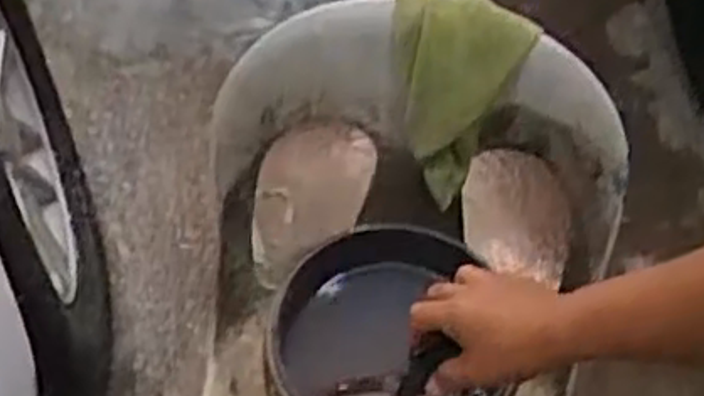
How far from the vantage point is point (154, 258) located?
1662mm

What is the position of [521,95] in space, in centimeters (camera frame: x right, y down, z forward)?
(14.4, -8.7, 91.7)

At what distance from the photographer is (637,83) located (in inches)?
65.58

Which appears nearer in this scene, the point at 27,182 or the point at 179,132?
the point at 27,182

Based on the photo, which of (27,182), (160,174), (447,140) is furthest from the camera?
(160,174)

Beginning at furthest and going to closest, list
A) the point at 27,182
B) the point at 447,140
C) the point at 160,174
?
the point at 160,174 → the point at 27,182 → the point at 447,140

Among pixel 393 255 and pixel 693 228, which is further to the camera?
pixel 693 228

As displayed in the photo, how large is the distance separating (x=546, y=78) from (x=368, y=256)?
241 mm

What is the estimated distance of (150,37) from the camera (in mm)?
1834

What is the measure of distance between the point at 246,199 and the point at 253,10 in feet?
2.719

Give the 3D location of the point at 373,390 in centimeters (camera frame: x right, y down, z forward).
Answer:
(2.0, 17.8, 100.0)

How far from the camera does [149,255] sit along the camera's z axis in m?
1.663

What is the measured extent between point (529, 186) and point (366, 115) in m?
0.651

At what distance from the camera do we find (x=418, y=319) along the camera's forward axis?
818 millimetres

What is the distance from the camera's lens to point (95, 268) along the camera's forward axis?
1.576m

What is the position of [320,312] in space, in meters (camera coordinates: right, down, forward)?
(-0.029, 0.107, 1.007)

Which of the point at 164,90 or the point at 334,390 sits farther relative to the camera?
the point at 164,90

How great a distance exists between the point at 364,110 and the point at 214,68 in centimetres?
86.9

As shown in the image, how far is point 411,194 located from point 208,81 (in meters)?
0.859

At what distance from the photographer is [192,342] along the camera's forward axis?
5.267 feet

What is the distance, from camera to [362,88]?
100.3cm

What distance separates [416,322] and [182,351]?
843 millimetres

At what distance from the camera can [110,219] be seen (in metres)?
1.674
